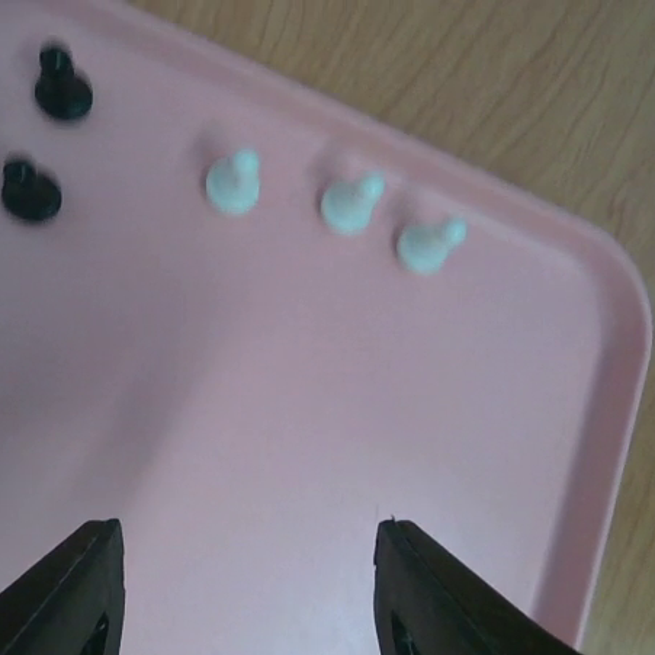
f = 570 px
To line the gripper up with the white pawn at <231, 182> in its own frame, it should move 0.6 cm left and 4.7 cm up.
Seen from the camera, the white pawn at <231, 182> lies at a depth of 16.5 cm.
